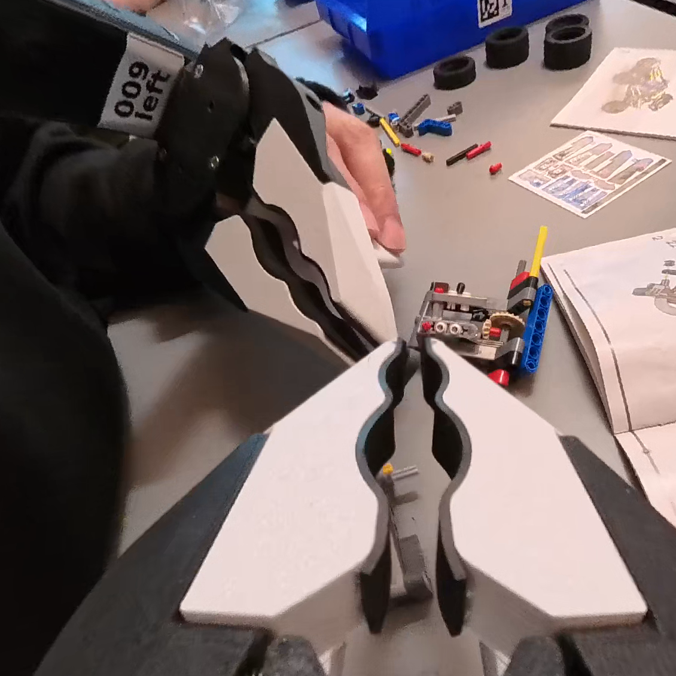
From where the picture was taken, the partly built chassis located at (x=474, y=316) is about 27.1 centimeters away.
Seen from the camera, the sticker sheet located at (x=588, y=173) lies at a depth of 34.3 centimeters.
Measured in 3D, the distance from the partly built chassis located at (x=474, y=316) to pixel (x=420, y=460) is 9.1 centimeters.
